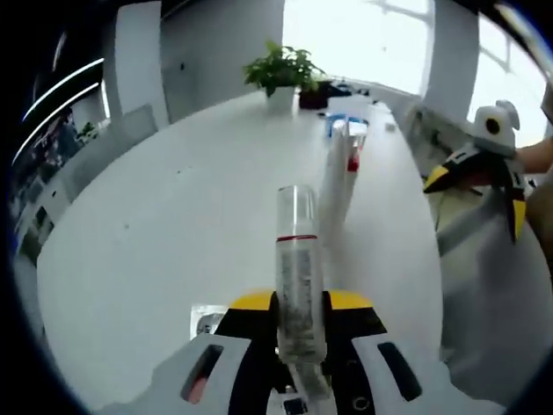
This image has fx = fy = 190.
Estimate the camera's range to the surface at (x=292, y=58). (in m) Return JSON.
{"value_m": 0.668}

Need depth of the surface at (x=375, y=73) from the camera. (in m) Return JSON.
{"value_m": 1.438}

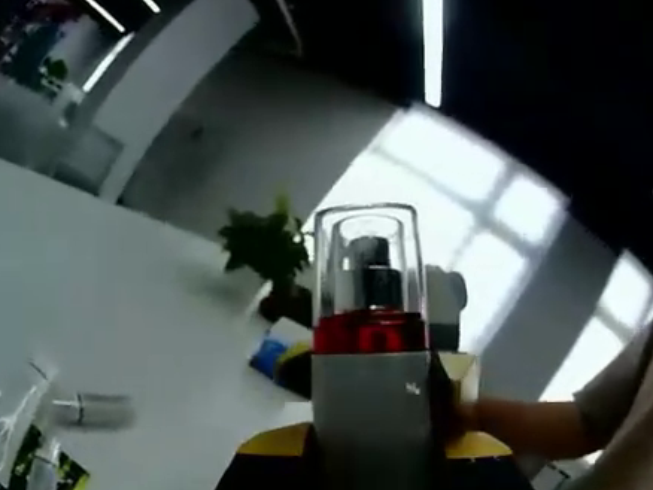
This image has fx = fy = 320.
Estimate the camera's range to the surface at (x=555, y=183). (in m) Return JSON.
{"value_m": 2.121}

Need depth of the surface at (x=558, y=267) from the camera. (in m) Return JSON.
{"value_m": 1.974}

